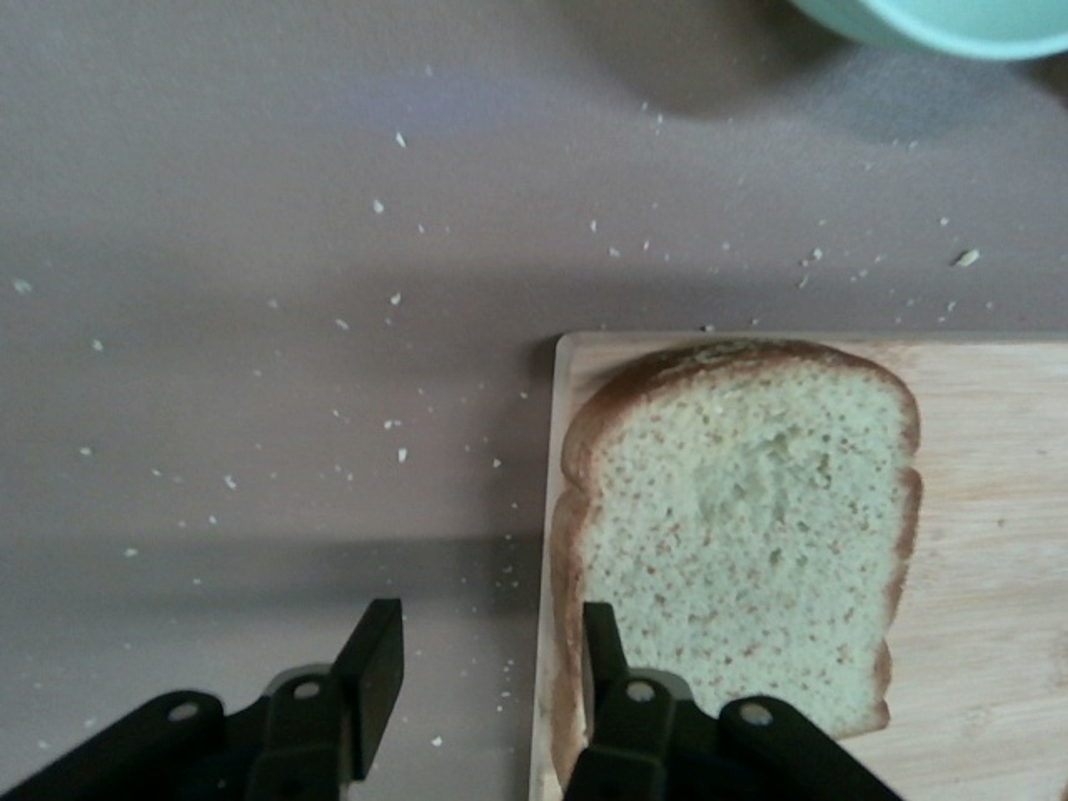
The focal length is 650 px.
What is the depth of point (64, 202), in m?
0.149
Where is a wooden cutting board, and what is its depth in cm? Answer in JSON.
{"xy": [977, 700], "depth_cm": 25.1}
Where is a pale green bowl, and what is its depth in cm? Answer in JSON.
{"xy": [973, 29], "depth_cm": 13.2}
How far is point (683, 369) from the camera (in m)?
0.162
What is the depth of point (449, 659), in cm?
21.3
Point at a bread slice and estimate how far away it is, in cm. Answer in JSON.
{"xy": [740, 504], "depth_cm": 17.6}
